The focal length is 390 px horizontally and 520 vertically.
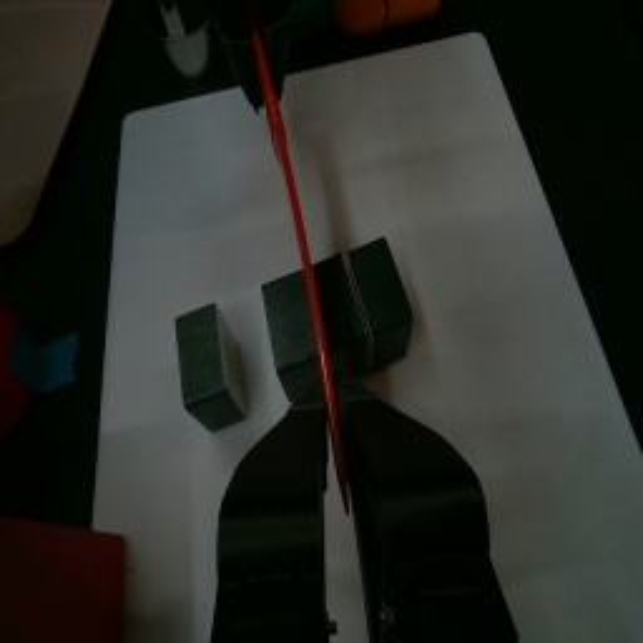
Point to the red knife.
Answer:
(295, 204)

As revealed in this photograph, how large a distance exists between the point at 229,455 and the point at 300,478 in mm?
105

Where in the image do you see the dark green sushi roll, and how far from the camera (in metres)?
(340,320), 0.154 metres

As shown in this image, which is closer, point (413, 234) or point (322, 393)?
point (322, 393)

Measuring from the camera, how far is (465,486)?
74 millimetres

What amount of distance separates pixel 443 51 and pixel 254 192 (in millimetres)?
134

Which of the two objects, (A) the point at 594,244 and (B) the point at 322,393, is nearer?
(B) the point at 322,393

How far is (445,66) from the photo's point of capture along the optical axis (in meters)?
0.233

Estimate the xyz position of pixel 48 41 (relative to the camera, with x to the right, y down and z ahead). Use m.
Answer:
(-0.195, -0.154, 0.274)

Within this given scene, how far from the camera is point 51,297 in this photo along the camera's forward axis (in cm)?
21.0

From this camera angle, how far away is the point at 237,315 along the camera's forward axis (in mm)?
196

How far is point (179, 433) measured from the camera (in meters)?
0.181

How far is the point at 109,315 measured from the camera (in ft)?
0.666

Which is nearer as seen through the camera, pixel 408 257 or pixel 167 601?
pixel 167 601

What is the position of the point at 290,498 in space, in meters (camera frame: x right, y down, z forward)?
(-0.006, 0.024, 0.074)

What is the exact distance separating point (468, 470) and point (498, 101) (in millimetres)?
201

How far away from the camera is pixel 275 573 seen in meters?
0.070

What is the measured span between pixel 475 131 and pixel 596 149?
6.3cm

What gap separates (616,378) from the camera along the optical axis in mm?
169
